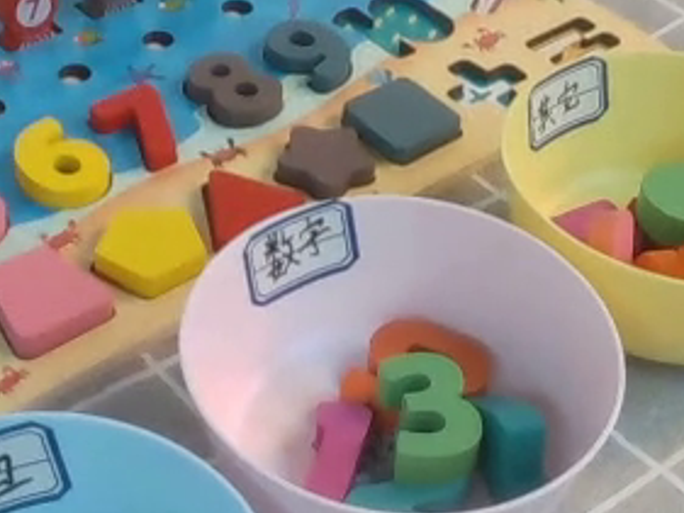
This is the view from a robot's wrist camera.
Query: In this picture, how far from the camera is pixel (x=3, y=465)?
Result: ~0.374 meters
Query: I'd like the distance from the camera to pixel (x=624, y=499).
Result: ~0.414 meters
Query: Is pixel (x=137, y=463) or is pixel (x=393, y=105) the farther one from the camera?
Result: pixel (x=393, y=105)
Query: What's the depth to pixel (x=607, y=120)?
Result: ~0.509 meters
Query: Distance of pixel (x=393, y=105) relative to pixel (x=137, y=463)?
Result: ~0.201 meters
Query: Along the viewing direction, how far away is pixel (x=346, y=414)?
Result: ~0.414 meters
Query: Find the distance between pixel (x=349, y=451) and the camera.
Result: ~0.403 meters
